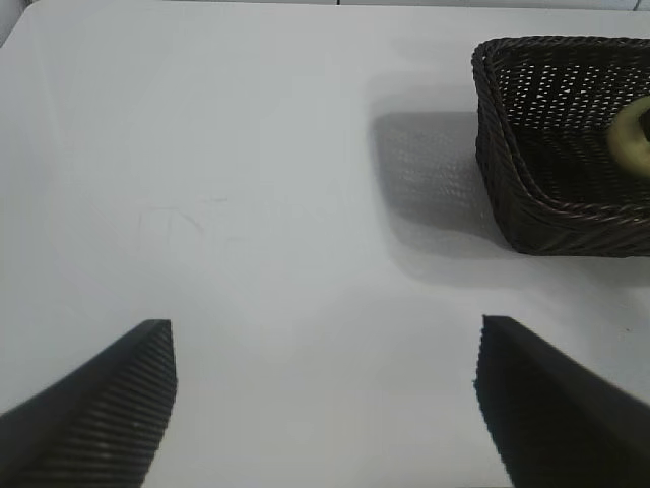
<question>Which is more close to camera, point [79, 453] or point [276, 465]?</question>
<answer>point [79, 453]</answer>
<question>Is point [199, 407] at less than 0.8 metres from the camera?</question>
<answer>Yep.</answer>
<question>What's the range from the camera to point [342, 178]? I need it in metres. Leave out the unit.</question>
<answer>0.486</answer>
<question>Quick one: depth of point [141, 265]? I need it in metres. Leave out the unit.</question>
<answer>0.416</answer>
